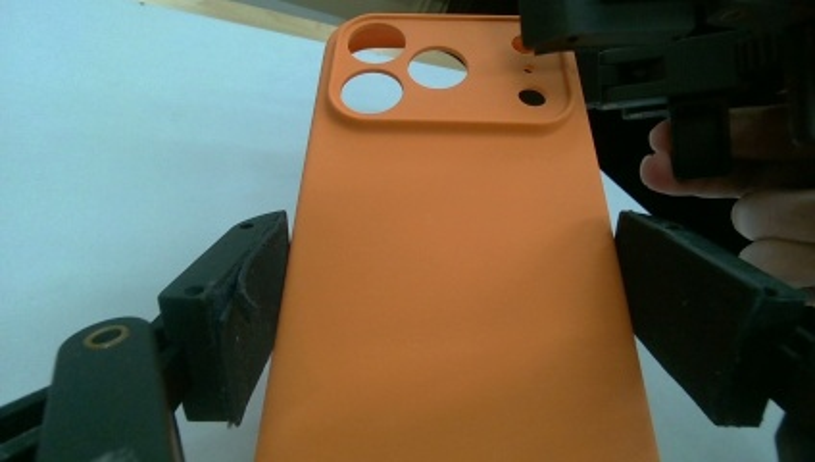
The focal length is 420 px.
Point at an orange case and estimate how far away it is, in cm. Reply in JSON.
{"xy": [456, 353], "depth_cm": 8.0}
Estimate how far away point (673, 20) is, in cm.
10.1
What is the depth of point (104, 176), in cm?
17.3
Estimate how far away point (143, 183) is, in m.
0.18
